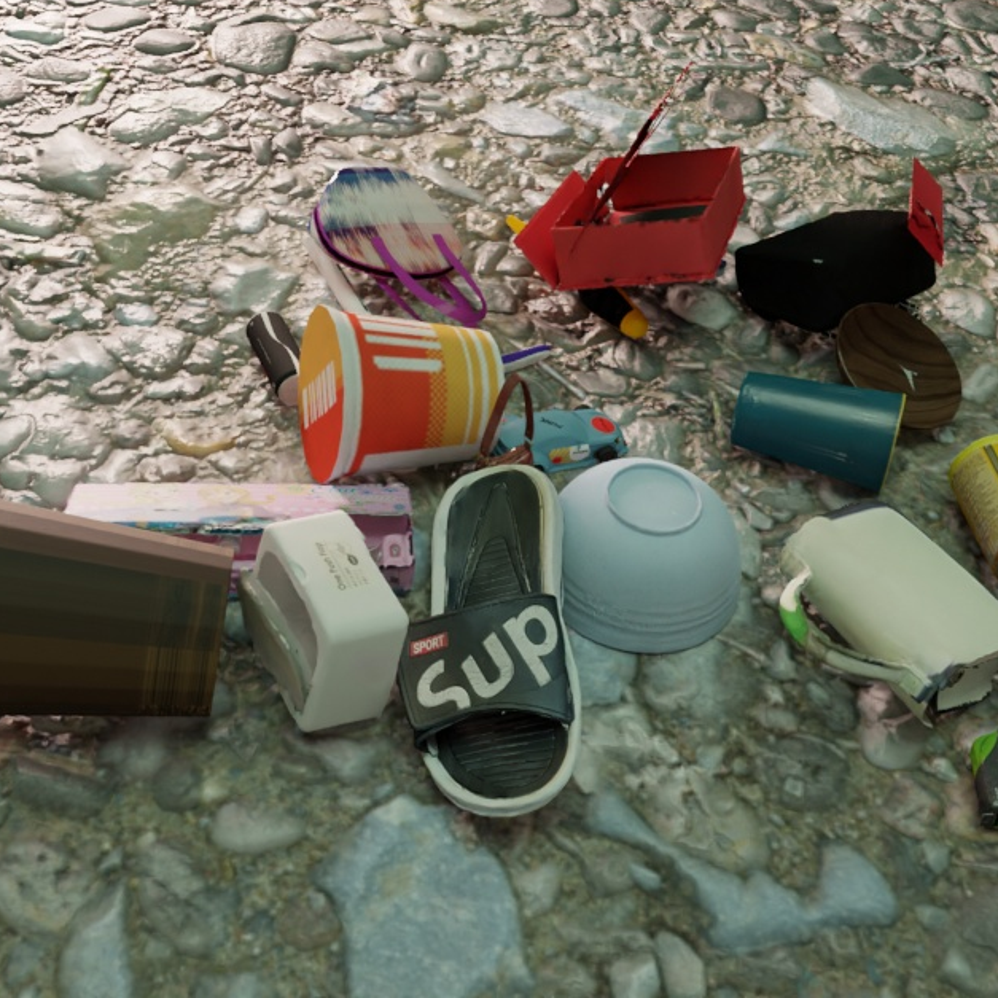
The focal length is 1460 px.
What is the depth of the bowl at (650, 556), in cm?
99.9
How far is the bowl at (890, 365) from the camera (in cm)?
118.8
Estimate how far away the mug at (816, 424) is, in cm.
111.6
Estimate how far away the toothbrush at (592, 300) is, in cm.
125.5
